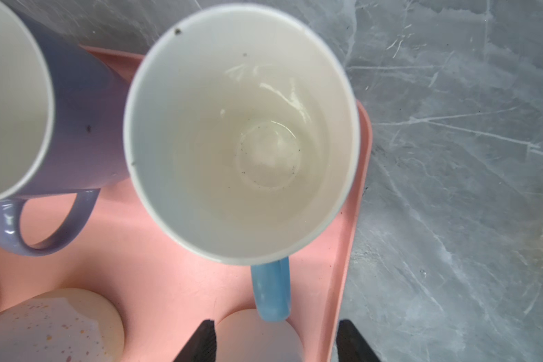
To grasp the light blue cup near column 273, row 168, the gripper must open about 3.2 in.
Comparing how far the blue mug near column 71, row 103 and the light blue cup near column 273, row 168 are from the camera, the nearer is the blue mug.
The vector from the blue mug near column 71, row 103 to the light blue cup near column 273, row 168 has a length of 4.6 in.
